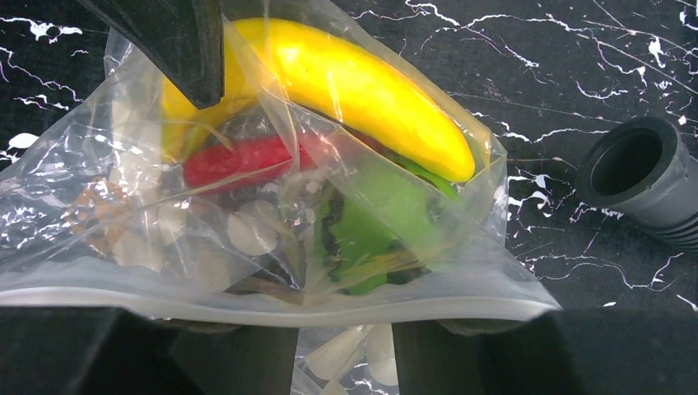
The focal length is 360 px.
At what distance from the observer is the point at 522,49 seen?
236mm

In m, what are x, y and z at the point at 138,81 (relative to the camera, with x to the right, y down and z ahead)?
(-0.113, -0.064, 0.190)

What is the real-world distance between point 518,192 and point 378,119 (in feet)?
0.457

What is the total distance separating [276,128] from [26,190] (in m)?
0.160

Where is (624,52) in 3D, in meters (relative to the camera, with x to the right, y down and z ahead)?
(0.191, -0.104, 0.246)

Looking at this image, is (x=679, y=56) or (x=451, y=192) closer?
(x=451, y=192)

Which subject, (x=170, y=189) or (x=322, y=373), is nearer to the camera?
(x=170, y=189)

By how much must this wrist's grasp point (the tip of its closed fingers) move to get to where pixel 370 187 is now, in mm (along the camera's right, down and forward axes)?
(12, -26, 22)

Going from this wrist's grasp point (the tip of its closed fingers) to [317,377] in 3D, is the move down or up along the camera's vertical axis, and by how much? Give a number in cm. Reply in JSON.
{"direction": "down", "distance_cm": 9.7}

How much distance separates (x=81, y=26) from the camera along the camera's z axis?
20.2cm

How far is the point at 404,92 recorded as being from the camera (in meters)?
0.155

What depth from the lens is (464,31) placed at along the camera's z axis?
0.756ft

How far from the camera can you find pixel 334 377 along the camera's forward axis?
235 mm

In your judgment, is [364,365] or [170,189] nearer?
[170,189]

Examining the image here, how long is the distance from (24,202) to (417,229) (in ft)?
0.726

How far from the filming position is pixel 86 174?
0.662 ft

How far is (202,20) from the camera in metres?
0.104

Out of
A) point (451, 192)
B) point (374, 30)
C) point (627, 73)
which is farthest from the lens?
point (627, 73)

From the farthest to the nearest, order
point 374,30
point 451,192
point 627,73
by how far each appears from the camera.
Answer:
point 627,73, point 374,30, point 451,192

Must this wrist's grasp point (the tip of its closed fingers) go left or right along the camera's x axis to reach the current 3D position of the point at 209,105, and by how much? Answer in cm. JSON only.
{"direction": "left", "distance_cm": 5.0}

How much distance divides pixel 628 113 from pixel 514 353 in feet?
0.940

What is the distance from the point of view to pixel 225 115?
0.536 feet

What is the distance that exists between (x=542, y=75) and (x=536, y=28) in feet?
0.102

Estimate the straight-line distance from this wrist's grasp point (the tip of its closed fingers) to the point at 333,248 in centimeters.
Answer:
3.6

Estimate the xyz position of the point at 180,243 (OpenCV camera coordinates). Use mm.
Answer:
(-95, 24, 200)

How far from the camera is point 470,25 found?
0.231 m

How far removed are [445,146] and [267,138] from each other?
83 mm
